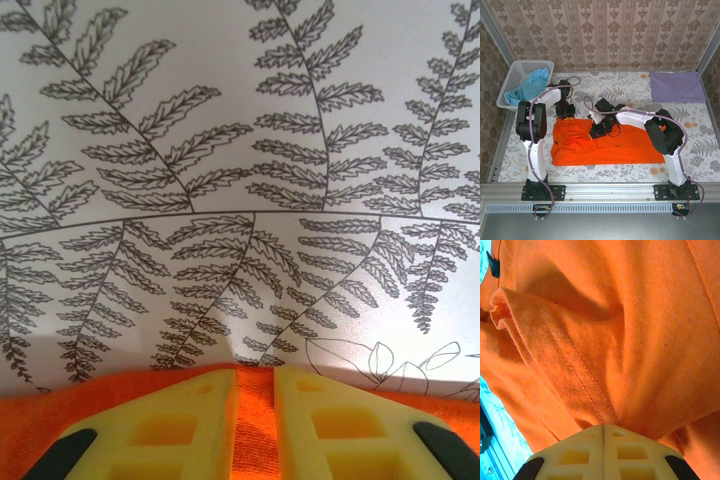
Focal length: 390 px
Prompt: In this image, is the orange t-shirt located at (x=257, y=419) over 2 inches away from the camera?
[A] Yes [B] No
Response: A

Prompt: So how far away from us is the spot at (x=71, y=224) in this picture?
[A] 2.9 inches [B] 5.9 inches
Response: A

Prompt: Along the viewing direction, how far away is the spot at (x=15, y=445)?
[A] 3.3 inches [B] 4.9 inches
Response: A

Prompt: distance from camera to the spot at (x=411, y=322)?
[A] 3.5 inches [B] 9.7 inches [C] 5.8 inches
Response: A

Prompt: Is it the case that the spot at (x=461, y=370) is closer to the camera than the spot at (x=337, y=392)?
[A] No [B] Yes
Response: A

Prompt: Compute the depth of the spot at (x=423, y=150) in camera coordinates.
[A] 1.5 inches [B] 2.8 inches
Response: B

